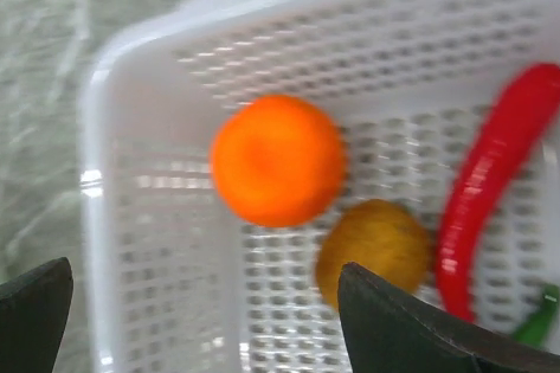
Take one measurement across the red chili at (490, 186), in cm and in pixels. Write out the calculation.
Physical size ~ 12.6 cm
Endpoints: (443, 301), (542, 64)
Apparent size = sqrt((542 - 443)**2 + (301 - 64)**2) = 257 px
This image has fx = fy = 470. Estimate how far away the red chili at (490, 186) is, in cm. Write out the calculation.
Depth = focal length * physical size / apparent size = 470 * 12.6 / 257 = 23.0 cm
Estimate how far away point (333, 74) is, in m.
0.250
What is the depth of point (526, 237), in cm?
24.7
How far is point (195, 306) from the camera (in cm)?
28.8
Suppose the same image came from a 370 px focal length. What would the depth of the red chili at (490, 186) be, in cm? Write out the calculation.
Depth = focal length * physical size / apparent size = 370 * 12.6 / 257 = 18.1 cm
